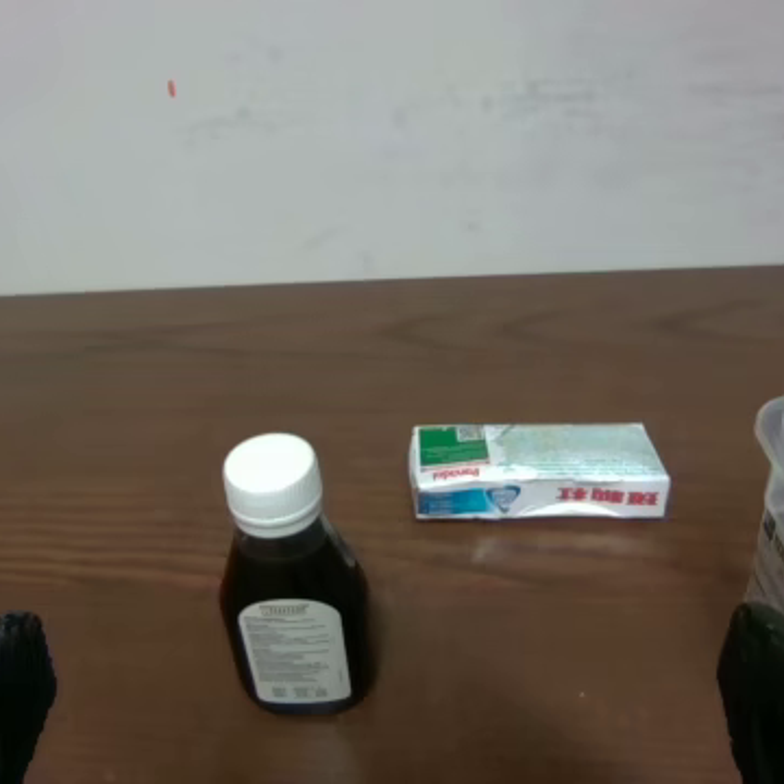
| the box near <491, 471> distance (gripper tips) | 24.7 cm. |
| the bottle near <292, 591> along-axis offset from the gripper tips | 10.9 cm. |
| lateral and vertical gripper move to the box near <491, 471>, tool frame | Right by 5.8 cm, down by 10.9 cm. |
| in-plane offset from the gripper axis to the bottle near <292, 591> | Left by 2.4 cm, down by 8.8 cm. |
